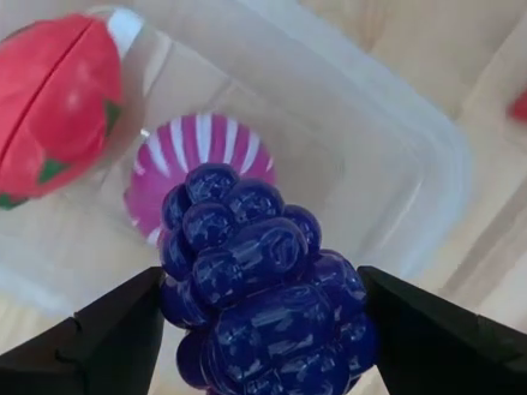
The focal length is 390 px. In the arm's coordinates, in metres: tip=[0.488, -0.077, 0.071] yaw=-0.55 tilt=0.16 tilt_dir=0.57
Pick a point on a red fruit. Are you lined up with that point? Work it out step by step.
Red fruit: at (41, 109)
Where the gripper would land: (265, 287)
Gap right in the picture ≈ -0.068 m
Gap up in the picture ≈ 0.051 m
Picture right, in the arm's axes = (cos(yaw), sin(yaw)) = (cos(-0.55), sin(-0.55)) = (0.853, -0.523)
Picture up, in the arm's axes = (-sin(yaw), cos(yaw)) = (0.523, 0.853)
Move = gap right · picture right + gap up · picture up = -0.068 · (0.853, -0.523) + 0.051 · (0.523, 0.853) = (-0.031, 0.079) m
Target = tip + move = (0.488, -0.077) + (-0.031, 0.079) = (0.457, 0.002) m
Length of the move = √((-0.031)² + 0.079²) = 0.085 m
Lined up (within 0.02 m)? 0.085 ≥ 0.02, so no
